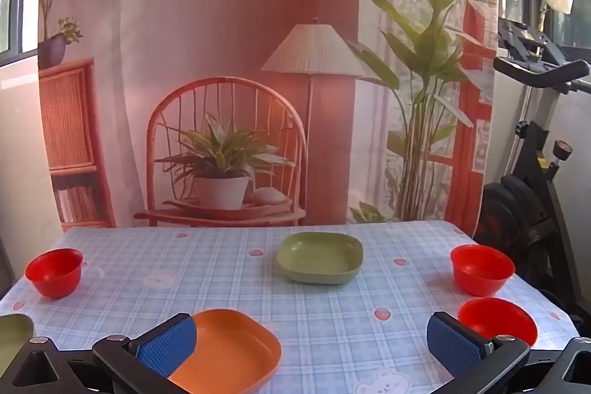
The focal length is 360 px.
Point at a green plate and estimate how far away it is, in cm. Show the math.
Location: (308, 256)
Edge pixels: (276, 256), (362, 259)
Size in pixels = sqrt((362 - 276)^2 + (259 - 256)^2) = 86 px
Real size ≈ 15.0 cm
Distance from the camera = focal length * real size / size in pixels = 360 * 15.0 / 86 = 62.8 cm
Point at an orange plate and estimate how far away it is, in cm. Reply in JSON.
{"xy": [236, 356], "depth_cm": 42.7}
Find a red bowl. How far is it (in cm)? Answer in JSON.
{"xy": [53, 282], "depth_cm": 46.7}
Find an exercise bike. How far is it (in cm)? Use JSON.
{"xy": [522, 218], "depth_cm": 89.4}
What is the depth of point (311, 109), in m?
0.832
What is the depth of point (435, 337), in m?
0.120
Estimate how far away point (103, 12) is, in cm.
65.2
